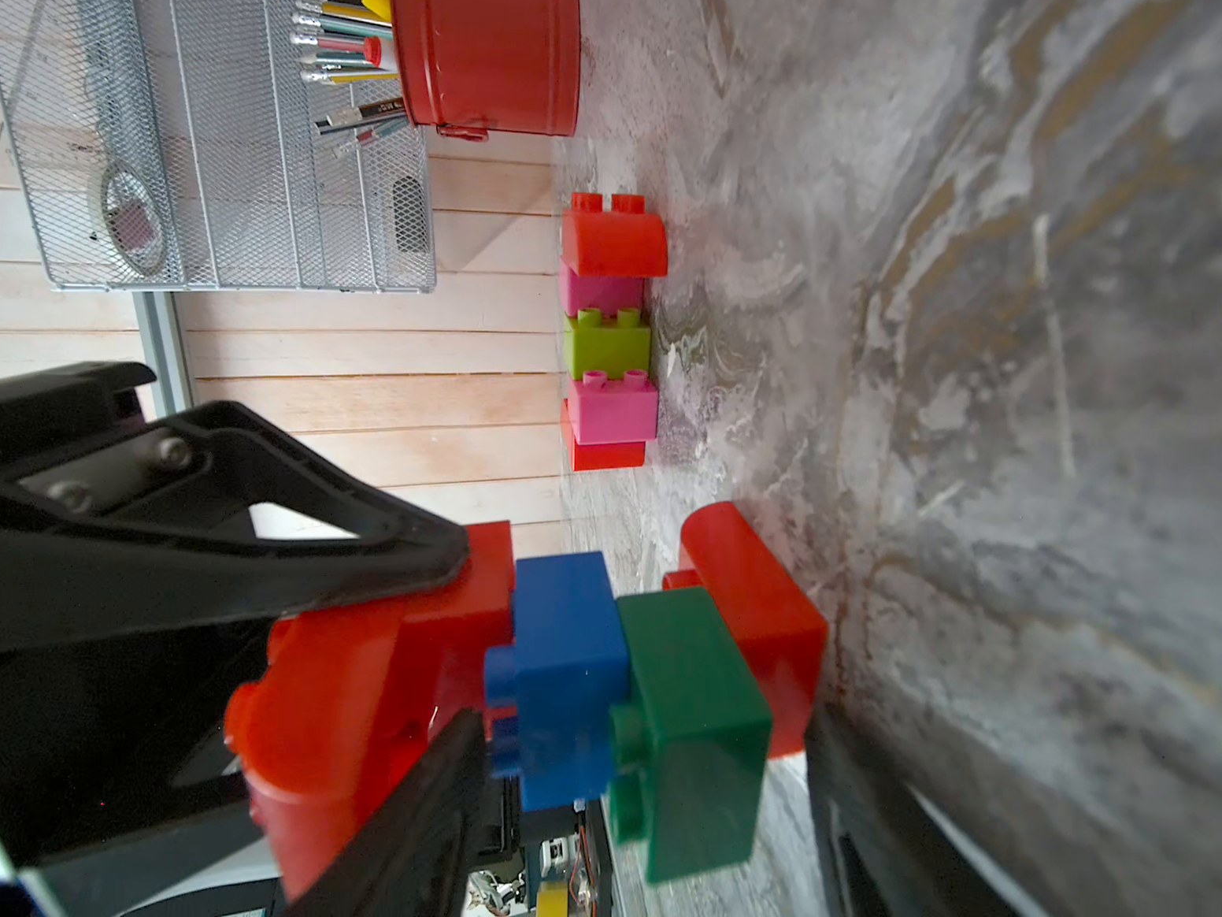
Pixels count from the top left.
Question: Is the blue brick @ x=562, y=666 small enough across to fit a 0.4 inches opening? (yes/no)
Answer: no

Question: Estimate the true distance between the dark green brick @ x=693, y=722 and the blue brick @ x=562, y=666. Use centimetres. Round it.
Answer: 2 centimetres

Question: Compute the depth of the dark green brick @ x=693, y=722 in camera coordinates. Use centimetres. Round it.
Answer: 7 centimetres

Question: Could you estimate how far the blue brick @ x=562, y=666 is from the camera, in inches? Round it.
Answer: 3 inches

